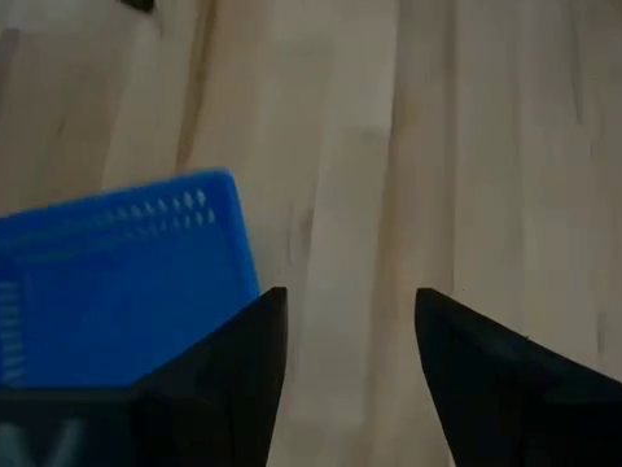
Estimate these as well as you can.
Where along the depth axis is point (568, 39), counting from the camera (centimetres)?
About 31.2cm.

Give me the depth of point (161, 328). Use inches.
Looks like 9.6in.

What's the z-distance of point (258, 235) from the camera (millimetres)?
I'd say 264mm.

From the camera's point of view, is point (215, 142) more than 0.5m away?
No

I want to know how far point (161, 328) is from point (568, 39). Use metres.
Close to 0.353m.

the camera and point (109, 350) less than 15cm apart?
No

